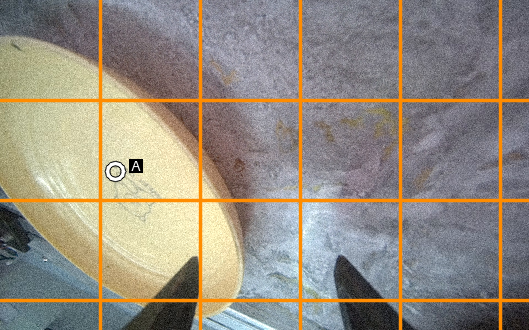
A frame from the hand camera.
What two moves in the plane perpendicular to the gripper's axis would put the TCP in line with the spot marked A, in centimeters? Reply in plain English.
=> 11.0 cm to the left and 1.9 cm up in the gripper's own frame.
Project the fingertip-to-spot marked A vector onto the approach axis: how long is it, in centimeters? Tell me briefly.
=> About 5.9 cm along the axis.
